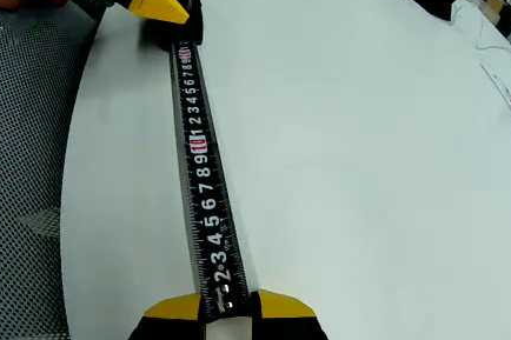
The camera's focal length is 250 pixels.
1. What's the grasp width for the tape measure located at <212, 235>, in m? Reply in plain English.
The breadth of the tape measure located at <212, 235> is about 0.022 m.
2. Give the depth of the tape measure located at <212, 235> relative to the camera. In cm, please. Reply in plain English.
The camera sees the tape measure located at <212, 235> at a depth of 12.2 cm.
